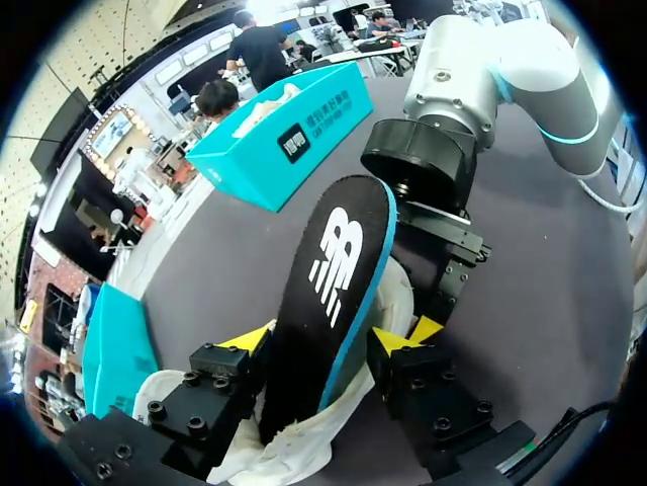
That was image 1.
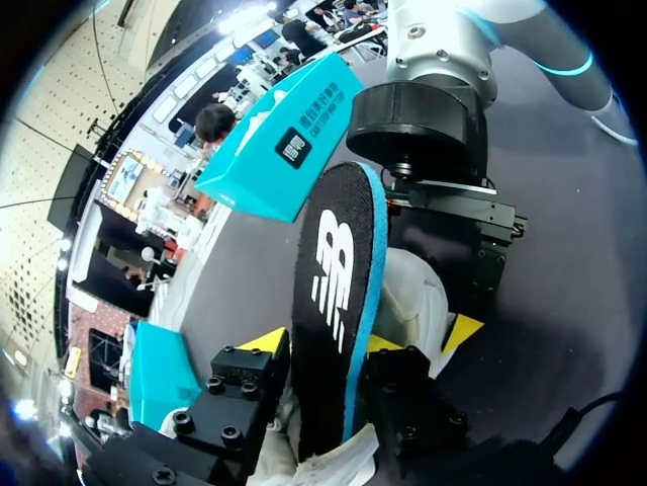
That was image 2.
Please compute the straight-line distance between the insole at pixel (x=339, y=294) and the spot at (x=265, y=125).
292 millimeters
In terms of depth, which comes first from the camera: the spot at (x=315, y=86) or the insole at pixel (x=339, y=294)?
the insole at pixel (x=339, y=294)
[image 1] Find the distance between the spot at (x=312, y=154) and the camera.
363 millimeters
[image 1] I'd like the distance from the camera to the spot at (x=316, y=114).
331 millimeters
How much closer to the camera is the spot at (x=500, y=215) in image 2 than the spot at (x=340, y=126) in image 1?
299 millimeters
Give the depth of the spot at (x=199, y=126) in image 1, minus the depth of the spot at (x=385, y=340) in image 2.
3475 millimeters
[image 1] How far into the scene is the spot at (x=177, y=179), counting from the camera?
3780 millimeters
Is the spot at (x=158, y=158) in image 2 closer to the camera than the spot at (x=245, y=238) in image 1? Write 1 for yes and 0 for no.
0
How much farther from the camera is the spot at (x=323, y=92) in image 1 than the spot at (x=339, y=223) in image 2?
240 millimeters
